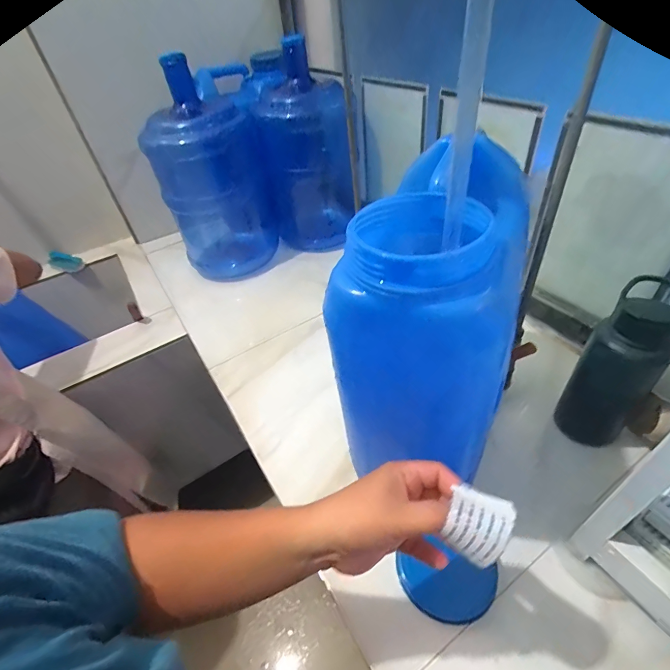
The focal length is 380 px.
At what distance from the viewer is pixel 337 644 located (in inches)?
44.94

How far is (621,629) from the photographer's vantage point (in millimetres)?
431

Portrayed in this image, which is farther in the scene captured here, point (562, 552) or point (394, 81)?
point (394, 81)

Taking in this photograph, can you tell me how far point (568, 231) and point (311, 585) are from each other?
4.060ft

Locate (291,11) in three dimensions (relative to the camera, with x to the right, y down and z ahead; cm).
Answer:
(-11.7, -86.9, 102.0)

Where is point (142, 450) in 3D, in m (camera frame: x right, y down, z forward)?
(-0.506, 0.304, 0.998)

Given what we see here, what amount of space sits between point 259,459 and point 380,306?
43.7cm

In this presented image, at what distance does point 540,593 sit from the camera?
463 millimetres

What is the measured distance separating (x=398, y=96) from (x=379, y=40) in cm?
14.3

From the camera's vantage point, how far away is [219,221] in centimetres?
104.4

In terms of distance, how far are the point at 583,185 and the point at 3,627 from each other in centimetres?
79.1

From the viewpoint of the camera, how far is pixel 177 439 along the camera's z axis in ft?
3.415

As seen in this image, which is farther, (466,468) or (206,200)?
(206,200)

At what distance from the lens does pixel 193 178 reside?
875 millimetres

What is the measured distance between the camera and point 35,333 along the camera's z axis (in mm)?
1033

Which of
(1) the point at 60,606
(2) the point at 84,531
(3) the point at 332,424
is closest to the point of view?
(1) the point at 60,606

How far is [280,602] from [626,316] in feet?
4.148

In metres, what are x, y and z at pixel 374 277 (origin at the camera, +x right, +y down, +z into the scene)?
(0.030, -0.043, 0.288)

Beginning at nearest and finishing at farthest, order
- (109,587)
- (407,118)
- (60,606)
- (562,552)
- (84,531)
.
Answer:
(60,606) → (109,587) → (84,531) → (562,552) → (407,118)

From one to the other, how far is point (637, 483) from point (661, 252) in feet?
1.264

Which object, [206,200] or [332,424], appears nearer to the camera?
[332,424]

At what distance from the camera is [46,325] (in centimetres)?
104.2

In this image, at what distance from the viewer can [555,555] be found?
0.489 metres
